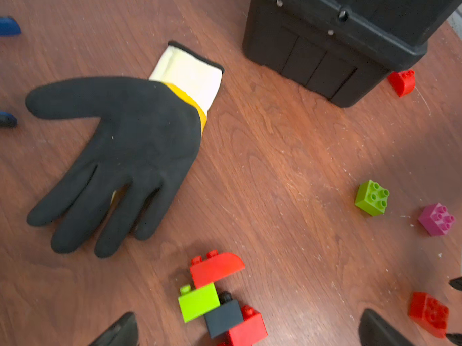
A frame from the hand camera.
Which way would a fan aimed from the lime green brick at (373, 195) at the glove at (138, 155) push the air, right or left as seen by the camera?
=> left
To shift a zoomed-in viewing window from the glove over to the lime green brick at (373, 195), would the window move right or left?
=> right
